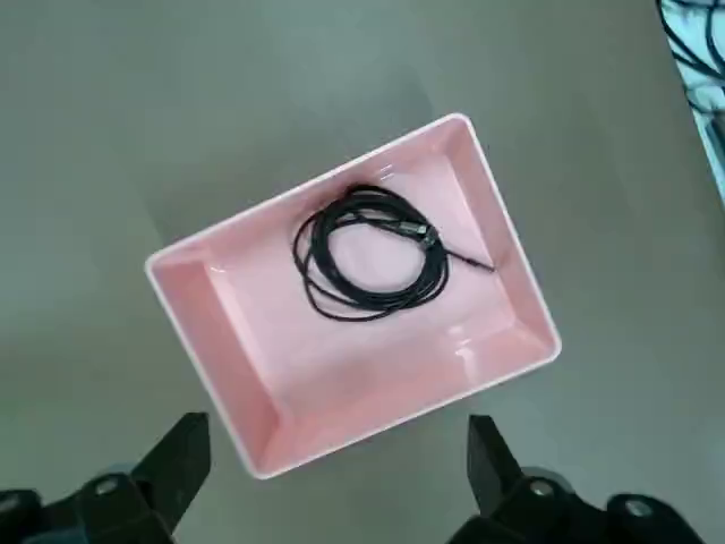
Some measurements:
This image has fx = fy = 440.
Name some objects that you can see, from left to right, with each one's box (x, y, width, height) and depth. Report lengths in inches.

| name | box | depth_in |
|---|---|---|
| pink plastic tray | [146, 114, 415, 364] | 20.5 |
| coiled black cable | [292, 185, 202, 137] | 18.7 |

